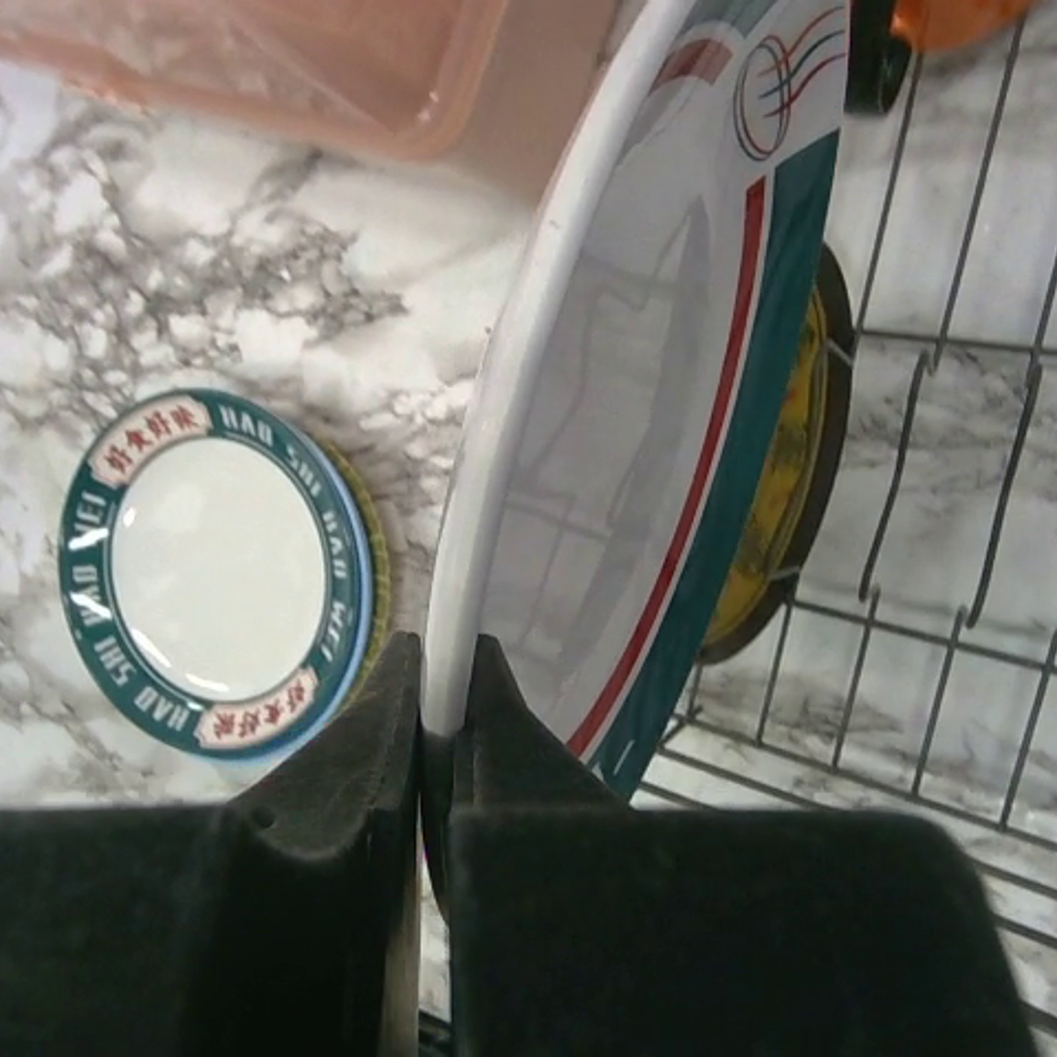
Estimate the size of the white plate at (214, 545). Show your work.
Physical span ≈ 19.7 cm
Edges: (216, 393), (216, 756)
Apparent span = 756 − 393 = 363 px
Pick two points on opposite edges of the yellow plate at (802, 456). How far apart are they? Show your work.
Physical span ≈ 13.9 cm
Edges: (741, 648), (847, 303)
Apparent span = √((847 − 741)² + (648 − 303)²) = 361 px
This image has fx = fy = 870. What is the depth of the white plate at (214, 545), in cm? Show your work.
Depth = focal length × physical span / apparent span = 870 × 19.7 / 363 = 47.2 cm
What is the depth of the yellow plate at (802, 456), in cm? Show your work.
Depth = focal length × physical span / apparent span = 870 × 13.9 / 361 = 33.5 cm
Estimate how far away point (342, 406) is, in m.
0.48
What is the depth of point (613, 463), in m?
0.18
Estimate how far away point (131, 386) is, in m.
0.57
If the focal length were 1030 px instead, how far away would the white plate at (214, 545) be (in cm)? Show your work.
Depth = focal length × physical span / apparent span = 1030 × 19.7 / 363 = 55.9 cm
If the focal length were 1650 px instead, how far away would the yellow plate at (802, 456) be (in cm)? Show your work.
Depth = focal length × physical span / apparent span = 1650 × 13.9 / 361 = 63.5 cm
